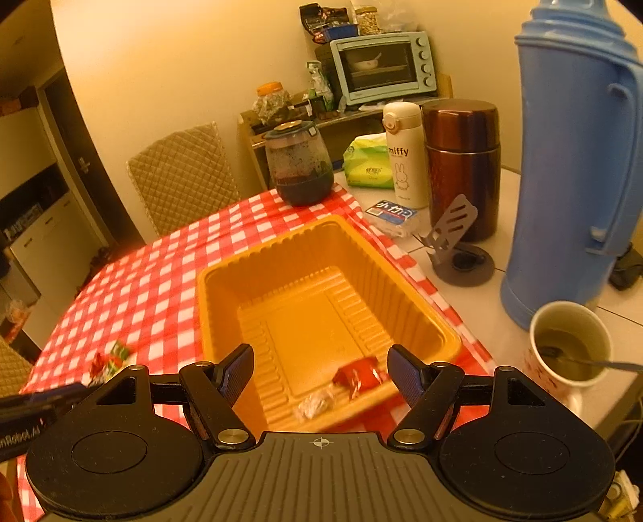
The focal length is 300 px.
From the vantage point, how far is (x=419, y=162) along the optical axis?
1.450ft

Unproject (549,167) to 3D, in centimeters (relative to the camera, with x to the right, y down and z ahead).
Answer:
(18.5, -8.9, 17.9)

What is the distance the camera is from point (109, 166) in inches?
45.42

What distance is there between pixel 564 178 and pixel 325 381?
291 mm

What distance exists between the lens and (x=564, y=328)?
213mm

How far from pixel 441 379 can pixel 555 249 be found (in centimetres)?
22.0

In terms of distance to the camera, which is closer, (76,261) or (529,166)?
(529,166)

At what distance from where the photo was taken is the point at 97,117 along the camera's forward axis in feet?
3.260

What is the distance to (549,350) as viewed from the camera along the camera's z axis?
8.34 inches

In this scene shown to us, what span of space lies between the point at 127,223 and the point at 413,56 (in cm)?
309.1

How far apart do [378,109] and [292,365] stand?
105.9 cm

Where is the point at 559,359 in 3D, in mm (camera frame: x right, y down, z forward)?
(216, 75, 201)

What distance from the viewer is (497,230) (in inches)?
16.00

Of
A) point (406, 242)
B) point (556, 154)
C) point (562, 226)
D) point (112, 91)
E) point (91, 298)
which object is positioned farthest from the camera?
point (112, 91)

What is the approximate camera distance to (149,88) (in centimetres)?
101.5

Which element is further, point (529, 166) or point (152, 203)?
point (152, 203)

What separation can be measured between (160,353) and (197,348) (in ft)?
0.223

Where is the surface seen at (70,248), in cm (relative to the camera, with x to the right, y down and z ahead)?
(-231.5, -27.1, 206.0)

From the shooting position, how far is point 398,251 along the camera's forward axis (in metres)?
0.417

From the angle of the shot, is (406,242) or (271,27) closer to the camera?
(406,242)

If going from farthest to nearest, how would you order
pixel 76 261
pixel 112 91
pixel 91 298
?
1. pixel 76 261
2. pixel 112 91
3. pixel 91 298

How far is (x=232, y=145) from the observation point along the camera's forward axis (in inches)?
50.80

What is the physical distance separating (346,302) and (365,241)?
0.079m
